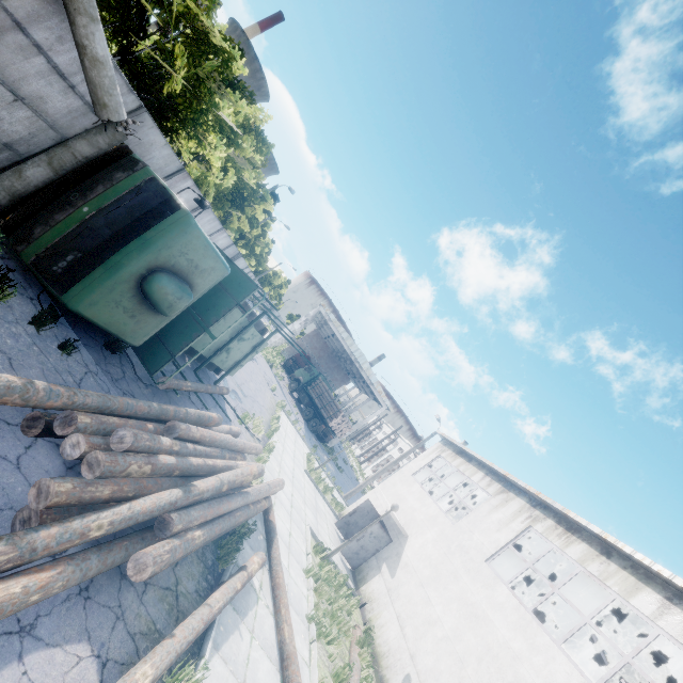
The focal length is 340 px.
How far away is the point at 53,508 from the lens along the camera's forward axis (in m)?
3.92

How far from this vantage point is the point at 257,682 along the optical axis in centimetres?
575

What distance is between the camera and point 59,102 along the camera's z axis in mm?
6816

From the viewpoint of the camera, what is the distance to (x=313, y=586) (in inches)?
411

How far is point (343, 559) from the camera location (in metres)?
15.5

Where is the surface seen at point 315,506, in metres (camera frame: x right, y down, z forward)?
(-1.28, 8.07, 16.72)

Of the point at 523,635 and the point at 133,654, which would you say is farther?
the point at 523,635

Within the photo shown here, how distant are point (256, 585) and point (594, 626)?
8.46m

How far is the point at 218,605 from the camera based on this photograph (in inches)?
212

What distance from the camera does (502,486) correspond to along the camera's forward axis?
14781mm

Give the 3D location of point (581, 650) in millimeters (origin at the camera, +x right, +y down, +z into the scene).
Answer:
(15303, 19733, 21812)

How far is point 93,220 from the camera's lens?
648cm

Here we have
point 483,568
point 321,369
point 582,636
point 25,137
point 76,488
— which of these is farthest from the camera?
point 321,369

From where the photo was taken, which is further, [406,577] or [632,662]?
[406,577]

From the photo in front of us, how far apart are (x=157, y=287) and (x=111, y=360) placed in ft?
7.80

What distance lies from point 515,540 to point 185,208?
47.1 feet

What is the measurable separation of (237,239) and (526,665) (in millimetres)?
24745

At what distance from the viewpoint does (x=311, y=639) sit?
8.22 m

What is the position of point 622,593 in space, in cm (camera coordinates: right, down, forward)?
(722, 648, 877)

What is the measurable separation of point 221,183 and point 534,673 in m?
19.1

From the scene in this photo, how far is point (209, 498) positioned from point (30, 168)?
7.03 metres

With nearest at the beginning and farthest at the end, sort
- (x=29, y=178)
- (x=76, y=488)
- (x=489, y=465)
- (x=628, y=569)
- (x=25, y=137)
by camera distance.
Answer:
(x=76, y=488) → (x=29, y=178) → (x=25, y=137) → (x=628, y=569) → (x=489, y=465)

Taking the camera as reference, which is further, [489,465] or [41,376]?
[489,465]
